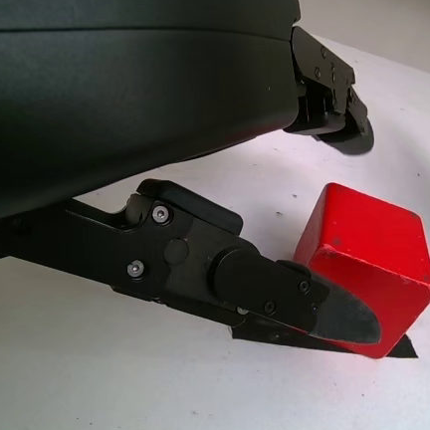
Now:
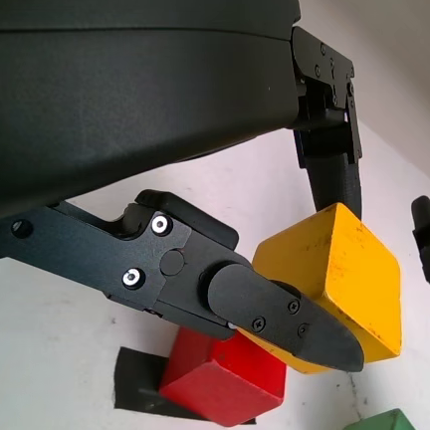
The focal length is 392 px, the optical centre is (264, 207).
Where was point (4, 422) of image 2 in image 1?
[114, 347]
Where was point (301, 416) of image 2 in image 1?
out of view
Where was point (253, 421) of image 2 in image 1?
[413, 355]
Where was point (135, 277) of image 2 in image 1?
on the gripper
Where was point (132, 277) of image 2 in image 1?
on the gripper
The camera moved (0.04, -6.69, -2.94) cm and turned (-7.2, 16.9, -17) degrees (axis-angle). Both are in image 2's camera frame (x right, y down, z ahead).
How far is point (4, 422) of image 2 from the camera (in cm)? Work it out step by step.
In image 1: (114, 347)
Lens distortion: small
Corrected for the turn = (114, 347) rotated by (7.2, -16.9, 17) degrees = (-67, 239)
Shift in y = 239 - 422 = -183 px
Pixels from centre = 239 - 207 = 32 px
Depth = (focal length * move down - pixels from centre * move ahead) / shift = (392 * (-6.69) - 32 * (-2.94)) / (-183) = (-2622.48 - (-94.08)) / (-183) = -2528.4 / (-183) = 13.8 cm
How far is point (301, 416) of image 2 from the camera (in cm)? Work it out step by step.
In image 1: out of view, so can't triangulate
Estimated depth ~ 23.7 cm
